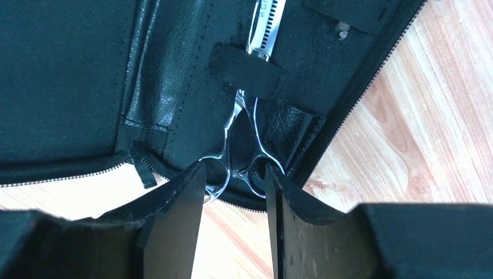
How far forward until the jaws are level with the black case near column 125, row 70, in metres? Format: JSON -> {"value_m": 0.030}
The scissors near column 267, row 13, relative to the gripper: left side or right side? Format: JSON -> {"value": "right"}
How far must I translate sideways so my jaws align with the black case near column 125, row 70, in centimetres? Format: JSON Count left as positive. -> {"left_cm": 5.7}
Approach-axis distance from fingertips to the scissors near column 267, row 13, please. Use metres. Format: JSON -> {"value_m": 0.039}
